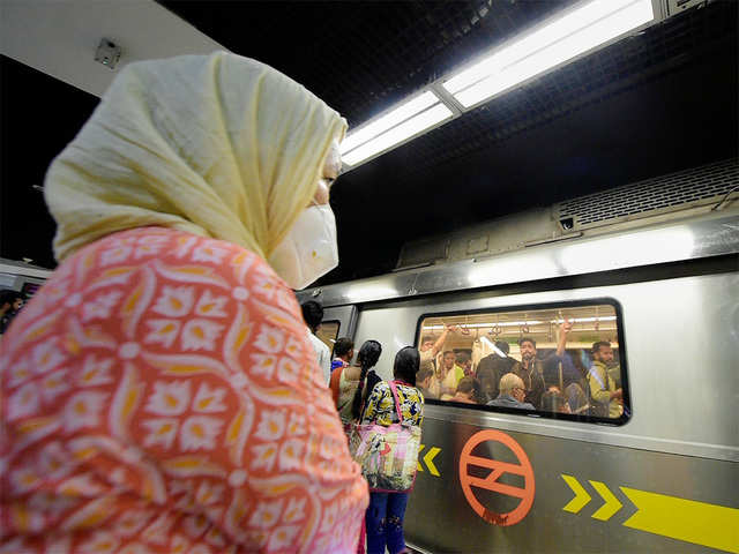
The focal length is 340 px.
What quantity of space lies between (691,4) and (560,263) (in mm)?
1365

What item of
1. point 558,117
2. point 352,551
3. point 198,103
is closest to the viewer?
point 352,551

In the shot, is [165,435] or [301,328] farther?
[301,328]

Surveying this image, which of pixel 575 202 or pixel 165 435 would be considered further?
pixel 575 202

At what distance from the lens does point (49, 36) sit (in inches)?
79.7

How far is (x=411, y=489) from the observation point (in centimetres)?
221

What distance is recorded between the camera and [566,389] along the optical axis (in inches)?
80.4

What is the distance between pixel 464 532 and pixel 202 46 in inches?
136

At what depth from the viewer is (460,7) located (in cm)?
194

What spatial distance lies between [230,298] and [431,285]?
254 centimetres

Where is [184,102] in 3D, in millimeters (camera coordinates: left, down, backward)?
(308, -291, -564)

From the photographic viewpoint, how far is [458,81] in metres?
2.17

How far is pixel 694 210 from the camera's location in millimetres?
2404

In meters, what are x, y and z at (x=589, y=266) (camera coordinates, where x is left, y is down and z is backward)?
(-1.35, -0.07, -2.09)

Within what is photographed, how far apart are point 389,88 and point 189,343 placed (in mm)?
2629

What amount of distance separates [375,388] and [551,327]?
121cm

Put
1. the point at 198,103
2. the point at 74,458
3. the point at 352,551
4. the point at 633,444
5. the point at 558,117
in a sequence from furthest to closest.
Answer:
the point at 558,117
the point at 633,444
the point at 198,103
the point at 352,551
the point at 74,458

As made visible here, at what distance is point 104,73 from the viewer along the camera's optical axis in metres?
2.30

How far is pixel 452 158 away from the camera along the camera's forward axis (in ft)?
11.0

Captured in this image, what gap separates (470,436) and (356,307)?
63.3 inches

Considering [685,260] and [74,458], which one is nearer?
[74,458]

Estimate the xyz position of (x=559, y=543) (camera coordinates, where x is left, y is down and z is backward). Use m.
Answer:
(-0.99, 1.39, -1.77)

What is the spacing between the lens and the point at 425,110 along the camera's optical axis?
2457 mm
